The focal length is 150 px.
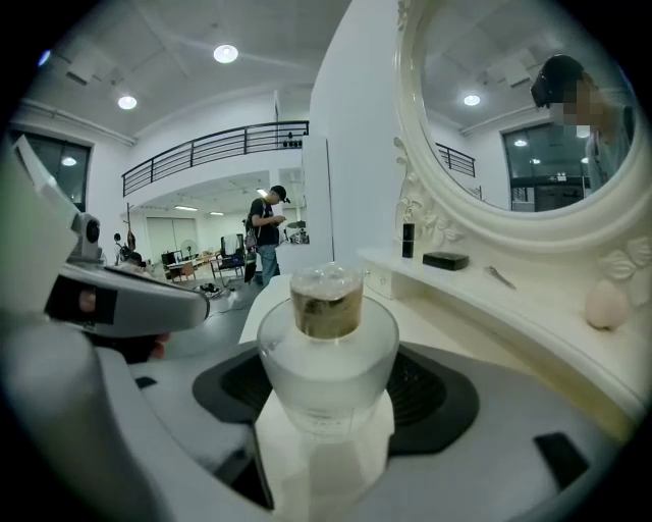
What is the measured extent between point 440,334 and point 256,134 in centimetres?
398.1

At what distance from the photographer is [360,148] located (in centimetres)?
64.1

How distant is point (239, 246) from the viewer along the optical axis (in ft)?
8.386

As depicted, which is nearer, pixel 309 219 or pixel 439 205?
pixel 439 205

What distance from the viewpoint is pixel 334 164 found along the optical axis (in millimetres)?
1127

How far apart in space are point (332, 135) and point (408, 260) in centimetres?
131.7

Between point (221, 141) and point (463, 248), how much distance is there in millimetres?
4172

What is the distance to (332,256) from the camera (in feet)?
5.112

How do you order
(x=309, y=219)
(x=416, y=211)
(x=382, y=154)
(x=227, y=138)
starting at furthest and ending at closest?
(x=227, y=138) > (x=309, y=219) > (x=382, y=154) > (x=416, y=211)

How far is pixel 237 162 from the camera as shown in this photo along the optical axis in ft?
8.312

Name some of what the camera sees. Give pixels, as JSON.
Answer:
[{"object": "brownish cap", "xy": [327, 314]}]

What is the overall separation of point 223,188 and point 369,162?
12.642 ft

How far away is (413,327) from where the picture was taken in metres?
0.222

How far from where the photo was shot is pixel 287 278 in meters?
0.511

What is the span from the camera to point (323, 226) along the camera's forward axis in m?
1.473

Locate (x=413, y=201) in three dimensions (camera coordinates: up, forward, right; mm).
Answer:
(153, 334, 208)

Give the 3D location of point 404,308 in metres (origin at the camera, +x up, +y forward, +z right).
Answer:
(-0.088, 0.281, 0.152)

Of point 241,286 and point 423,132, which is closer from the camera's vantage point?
point 423,132
